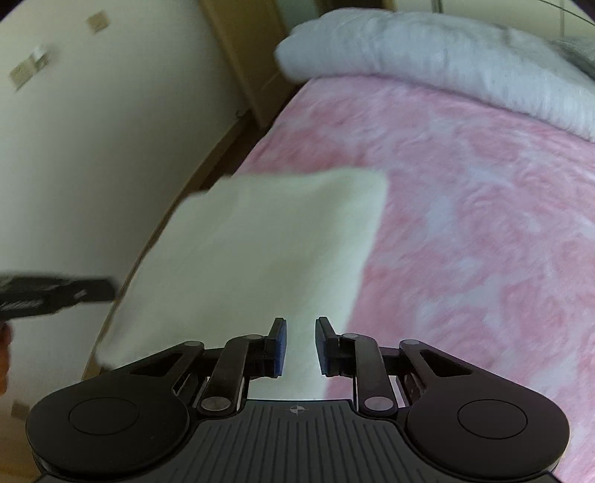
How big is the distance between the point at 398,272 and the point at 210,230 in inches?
8.33

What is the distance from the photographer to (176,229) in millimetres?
315

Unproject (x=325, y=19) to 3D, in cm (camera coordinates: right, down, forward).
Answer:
(6.6, -57.9, 48.8)

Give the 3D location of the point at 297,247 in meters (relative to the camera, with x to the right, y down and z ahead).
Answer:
(-0.001, -0.010, 0.277)

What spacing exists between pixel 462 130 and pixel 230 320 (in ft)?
1.49

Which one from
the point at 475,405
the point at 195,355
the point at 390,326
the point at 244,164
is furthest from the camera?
the point at 244,164

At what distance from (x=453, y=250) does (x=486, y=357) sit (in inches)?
4.84

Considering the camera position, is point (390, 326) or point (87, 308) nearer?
point (390, 326)

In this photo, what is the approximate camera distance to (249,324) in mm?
234

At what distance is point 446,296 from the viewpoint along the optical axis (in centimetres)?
25.0

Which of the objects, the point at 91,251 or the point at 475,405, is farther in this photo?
the point at 91,251

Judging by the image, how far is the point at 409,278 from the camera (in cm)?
26.9

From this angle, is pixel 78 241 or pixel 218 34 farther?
pixel 218 34

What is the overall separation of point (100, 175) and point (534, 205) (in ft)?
4.05

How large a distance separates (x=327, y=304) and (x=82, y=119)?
3.529ft

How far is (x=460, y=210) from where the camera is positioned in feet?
0.98

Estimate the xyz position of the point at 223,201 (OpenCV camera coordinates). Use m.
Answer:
(-0.092, -0.070, 0.331)

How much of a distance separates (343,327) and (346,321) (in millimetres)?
20

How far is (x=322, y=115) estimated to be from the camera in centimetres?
46.0

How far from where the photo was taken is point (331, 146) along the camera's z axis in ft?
1.33

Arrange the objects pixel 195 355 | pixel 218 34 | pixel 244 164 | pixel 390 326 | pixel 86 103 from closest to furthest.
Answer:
pixel 195 355 < pixel 390 326 < pixel 244 164 < pixel 86 103 < pixel 218 34

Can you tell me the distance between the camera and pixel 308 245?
277 mm

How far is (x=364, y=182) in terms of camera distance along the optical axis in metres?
0.33
